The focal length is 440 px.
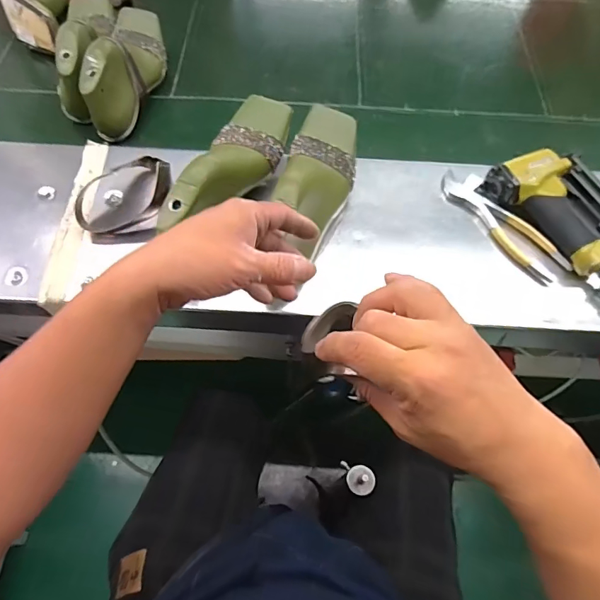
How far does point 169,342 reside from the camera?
3.030ft

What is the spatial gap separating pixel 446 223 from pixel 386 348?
0.359 meters

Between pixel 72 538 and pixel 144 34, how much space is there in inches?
45.79

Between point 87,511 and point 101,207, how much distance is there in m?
0.925

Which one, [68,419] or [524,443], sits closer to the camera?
[524,443]

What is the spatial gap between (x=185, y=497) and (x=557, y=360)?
739 mm

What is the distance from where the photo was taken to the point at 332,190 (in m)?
0.519

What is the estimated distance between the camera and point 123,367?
32.3cm

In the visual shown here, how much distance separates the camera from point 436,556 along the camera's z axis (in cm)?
55.7

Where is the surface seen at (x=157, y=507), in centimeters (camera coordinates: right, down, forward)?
(-19.0, 27.6, 56.8)

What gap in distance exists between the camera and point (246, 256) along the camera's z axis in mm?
309

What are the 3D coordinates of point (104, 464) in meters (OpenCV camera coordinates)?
(-0.508, 0.427, 1.110)

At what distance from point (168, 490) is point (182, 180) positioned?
1.324ft

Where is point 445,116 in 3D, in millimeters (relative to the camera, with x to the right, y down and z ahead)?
(232, -293, 713)

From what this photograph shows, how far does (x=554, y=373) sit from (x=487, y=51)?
0.629 m

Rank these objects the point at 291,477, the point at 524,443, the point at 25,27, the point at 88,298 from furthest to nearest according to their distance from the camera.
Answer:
the point at 291,477, the point at 25,27, the point at 88,298, the point at 524,443

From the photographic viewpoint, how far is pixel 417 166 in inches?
23.89

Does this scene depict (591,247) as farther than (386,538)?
No

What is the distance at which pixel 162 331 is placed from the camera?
2.982 ft

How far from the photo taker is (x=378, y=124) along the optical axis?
721 mm

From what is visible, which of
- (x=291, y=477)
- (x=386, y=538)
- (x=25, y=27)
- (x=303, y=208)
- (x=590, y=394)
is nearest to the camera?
(x=303, y=208)

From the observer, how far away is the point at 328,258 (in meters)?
0.553

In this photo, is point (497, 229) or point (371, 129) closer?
point (497, 229)
